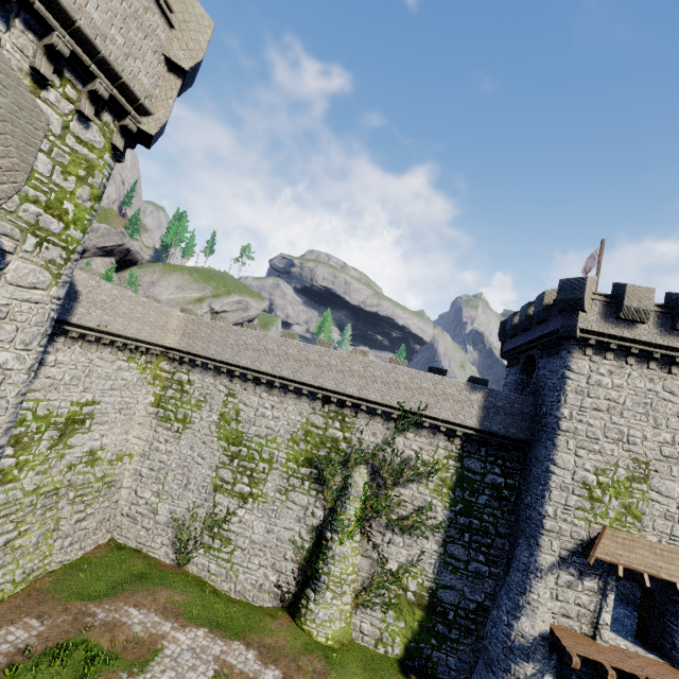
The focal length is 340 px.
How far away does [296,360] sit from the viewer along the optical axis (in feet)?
74.6

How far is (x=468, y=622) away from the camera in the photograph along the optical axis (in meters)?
19.2

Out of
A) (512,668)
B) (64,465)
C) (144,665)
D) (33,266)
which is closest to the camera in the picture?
(33,266)

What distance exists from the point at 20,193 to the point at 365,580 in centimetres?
2333

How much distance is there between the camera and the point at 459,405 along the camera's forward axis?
20797mm

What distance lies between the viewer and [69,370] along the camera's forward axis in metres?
17.9

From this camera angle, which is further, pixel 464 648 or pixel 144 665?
pixel 464 648

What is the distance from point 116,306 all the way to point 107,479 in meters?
11.3

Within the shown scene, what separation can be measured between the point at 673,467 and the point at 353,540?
16.8 metres

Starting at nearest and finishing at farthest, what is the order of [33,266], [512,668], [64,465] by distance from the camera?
[33,266], [512,668], [64,465]

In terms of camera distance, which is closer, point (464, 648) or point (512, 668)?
point (512, 668)

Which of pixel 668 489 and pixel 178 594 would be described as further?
pixel 178 594

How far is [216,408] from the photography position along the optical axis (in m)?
23.4

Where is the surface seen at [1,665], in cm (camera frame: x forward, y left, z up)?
(1280, 1274, -1230)

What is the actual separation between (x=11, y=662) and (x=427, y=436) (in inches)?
820

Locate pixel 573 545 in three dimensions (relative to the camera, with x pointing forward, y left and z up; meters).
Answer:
(16.56, -11.41, -10.07)

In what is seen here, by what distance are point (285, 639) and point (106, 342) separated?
19.0m

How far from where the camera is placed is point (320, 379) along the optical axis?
22.3 metres

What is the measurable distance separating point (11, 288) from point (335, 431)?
1777cm

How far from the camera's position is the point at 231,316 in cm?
6638

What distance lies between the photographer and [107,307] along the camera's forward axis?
1866 centimetres

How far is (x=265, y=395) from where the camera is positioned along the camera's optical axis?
23.1 metres

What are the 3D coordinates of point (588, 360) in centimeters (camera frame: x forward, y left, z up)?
(1795, -1316, -109)
